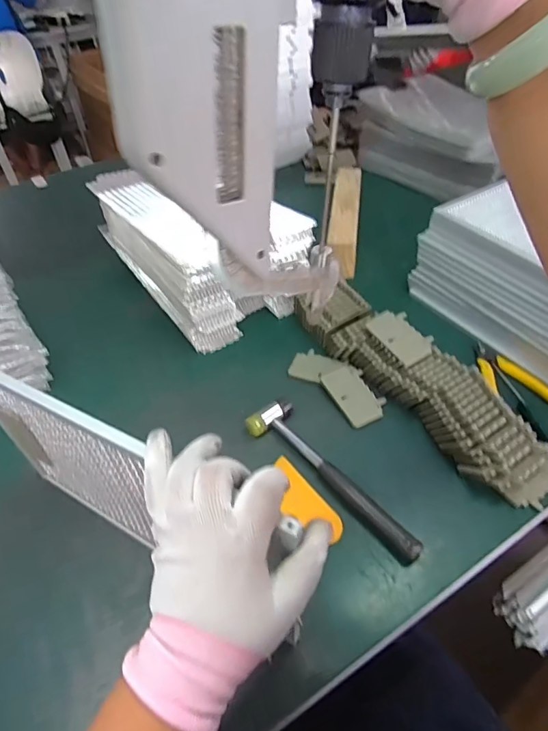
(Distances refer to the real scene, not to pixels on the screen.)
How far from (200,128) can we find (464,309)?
0.572 metres

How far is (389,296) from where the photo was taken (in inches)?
29.61

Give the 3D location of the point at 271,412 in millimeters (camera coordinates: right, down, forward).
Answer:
(-3, 57, 575)

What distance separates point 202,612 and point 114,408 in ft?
1.235

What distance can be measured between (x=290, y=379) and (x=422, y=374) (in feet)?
0.558

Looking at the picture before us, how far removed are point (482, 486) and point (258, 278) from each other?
383mm

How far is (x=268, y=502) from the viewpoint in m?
0.281

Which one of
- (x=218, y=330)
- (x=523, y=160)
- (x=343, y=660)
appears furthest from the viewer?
(x=218, y=330)

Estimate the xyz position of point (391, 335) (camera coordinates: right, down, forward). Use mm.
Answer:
(150, -38, 606)

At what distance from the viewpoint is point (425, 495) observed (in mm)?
509

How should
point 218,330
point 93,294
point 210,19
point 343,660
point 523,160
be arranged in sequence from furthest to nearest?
point 93,294 > point 218,330 > point 343,660 > point 523,160 > point 210,19

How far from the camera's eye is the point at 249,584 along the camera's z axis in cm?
27.0

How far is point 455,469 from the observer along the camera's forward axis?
52.8 cm

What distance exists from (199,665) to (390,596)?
0.246 metres

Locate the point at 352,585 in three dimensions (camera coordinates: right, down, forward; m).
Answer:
(0.075, 0.211, 0.453)

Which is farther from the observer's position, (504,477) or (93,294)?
(93,294)

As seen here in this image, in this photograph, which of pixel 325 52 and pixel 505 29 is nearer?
pixel 505 29

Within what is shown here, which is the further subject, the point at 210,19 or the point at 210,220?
the point at 210,220

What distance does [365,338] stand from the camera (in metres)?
0.619

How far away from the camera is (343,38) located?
0.685ft

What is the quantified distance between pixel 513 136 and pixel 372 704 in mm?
499

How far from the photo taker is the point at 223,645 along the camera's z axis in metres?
0.259

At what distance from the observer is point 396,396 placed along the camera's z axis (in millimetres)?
598
